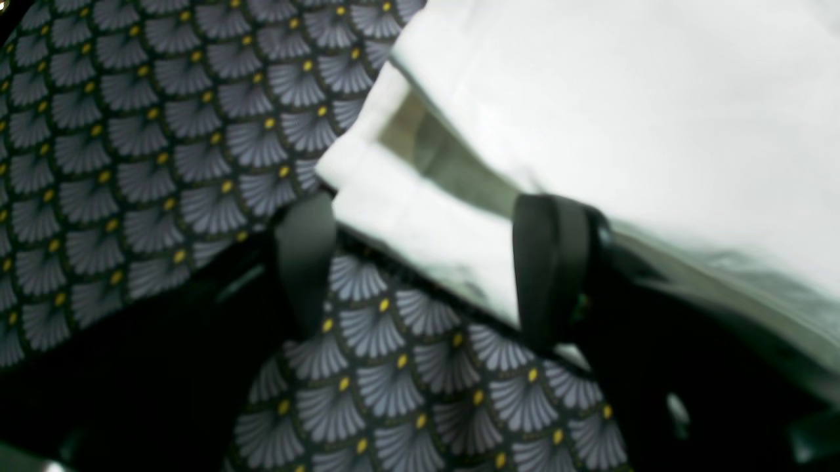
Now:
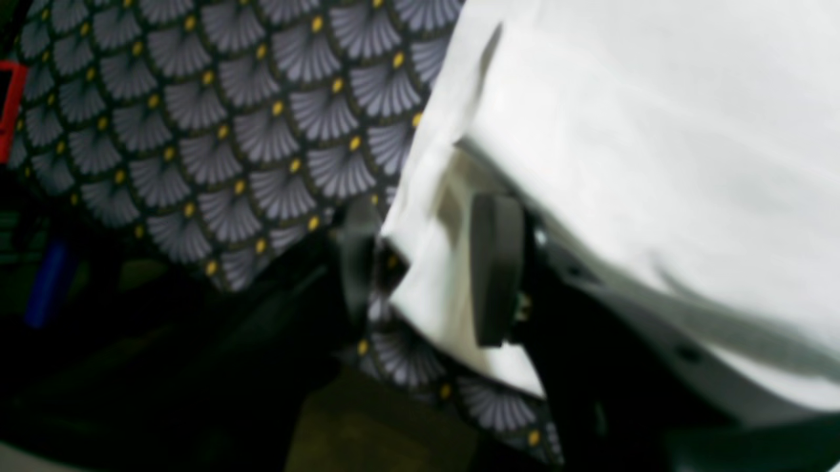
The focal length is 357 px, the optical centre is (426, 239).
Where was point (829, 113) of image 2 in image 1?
out of view
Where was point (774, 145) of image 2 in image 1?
out of view
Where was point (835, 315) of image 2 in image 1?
out of view
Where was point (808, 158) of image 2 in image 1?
out of view
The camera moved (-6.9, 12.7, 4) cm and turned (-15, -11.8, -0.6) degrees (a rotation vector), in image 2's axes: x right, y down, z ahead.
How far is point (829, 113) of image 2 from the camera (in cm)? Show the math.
In image 1: out of view, so can't triangulate
Depth ≈ 12.8 cm
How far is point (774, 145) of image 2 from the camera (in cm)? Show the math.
In image 1: out of view, so can't triangulate
Depth ≈ 13.0 cm
